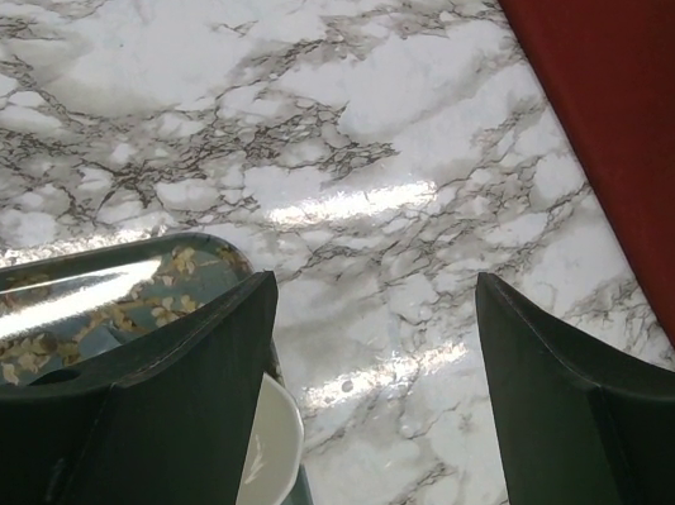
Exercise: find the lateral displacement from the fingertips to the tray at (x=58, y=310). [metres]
About 0.200 metres to the left.
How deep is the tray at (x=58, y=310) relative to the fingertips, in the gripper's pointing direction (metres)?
0.069 metres from the fingertips.
